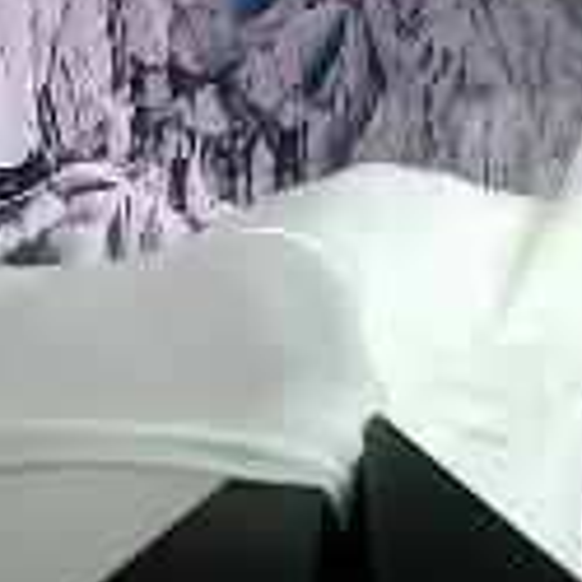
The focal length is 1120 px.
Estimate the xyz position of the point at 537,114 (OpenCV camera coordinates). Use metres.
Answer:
(0.146, -0.105, 0.656)

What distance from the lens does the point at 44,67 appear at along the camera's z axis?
377mm

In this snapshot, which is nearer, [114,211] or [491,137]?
[114,211]

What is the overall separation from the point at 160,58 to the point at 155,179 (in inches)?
1.81

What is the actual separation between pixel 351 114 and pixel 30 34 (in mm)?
181

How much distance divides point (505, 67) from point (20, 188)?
0.34m

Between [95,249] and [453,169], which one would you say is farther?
[453,169]

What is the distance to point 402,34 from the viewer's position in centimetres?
54.6

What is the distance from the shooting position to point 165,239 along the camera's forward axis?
418 millimetres

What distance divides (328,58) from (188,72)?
0.300ft

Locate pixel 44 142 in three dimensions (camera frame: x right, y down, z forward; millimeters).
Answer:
(-83, -50, 376)

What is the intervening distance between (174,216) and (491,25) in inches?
10.78

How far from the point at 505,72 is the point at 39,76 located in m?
0.33

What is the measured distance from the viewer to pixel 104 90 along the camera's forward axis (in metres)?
0.40

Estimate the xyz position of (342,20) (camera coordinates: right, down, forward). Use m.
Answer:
(0.023, -0.124, 0.507)

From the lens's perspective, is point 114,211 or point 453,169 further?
point 453,169

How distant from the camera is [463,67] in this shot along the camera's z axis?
59.0 cm

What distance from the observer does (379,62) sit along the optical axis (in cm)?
53.0

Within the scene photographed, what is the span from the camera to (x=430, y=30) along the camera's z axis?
56.6 cm

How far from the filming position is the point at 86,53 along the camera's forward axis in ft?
1.28

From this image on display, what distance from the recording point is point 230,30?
17.68 inches
